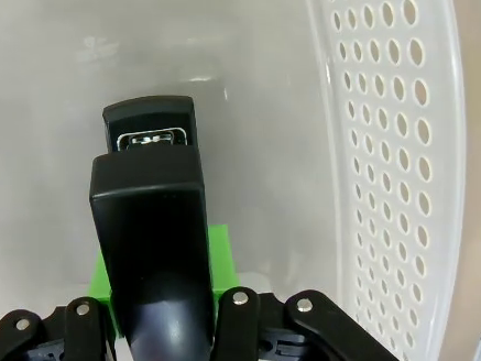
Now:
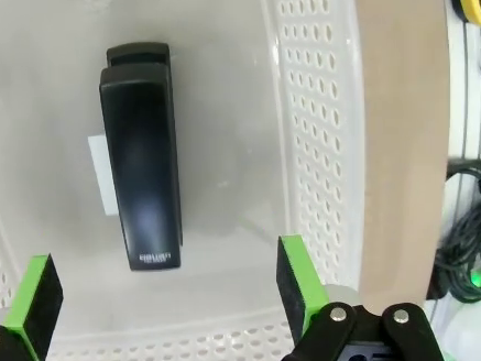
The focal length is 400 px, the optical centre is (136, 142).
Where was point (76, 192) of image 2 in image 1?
[83, 282]
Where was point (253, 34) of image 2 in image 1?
[302, 83]
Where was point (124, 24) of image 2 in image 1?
[138, 76]
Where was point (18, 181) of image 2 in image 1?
[11, 269]
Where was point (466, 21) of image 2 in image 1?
out of view
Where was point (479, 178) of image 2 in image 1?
out of view
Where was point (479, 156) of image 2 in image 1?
out of view
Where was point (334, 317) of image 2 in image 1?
on the gripper
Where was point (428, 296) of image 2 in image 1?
hidden
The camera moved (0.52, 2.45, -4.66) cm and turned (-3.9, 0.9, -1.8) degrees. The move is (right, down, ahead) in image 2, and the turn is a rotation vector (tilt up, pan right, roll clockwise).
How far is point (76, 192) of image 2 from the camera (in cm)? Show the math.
Same point in image 1: (83, 282)
Lens distortion: too large to triangulate
Depth by eye ≈ 23.4 cm
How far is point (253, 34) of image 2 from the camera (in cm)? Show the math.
Same point in image 1: (302, 83)
Lens distortion: too large to triangulate
Depth by eye ≈ 20.3 cm
